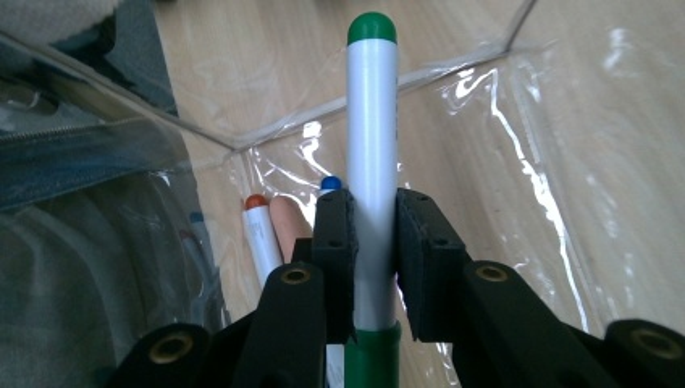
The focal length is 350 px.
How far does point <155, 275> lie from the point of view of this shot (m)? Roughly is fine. 0.27
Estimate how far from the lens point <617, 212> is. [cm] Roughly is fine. 21
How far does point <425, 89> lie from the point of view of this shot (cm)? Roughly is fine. 24
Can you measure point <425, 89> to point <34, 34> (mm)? 200
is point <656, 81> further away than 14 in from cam No
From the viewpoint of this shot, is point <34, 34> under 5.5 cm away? No
